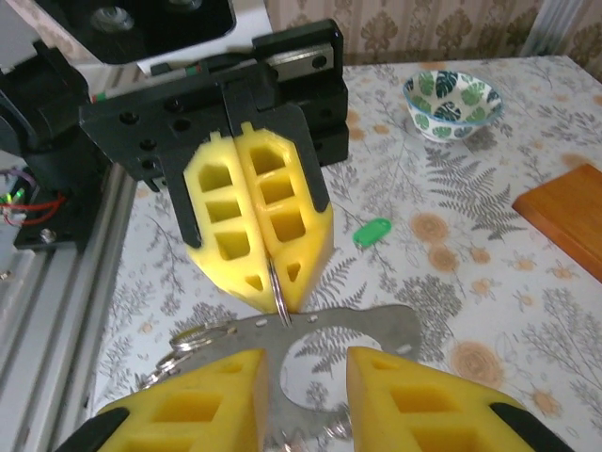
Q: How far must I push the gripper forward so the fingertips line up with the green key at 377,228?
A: 28cm
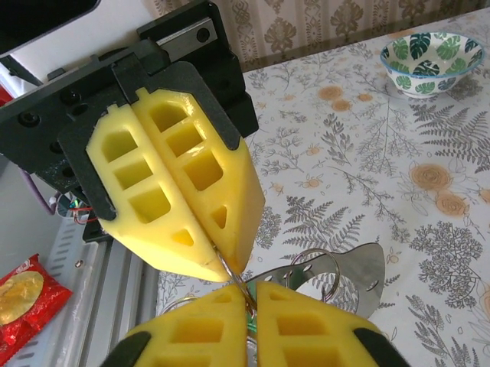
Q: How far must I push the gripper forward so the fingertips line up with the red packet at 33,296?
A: 17cm
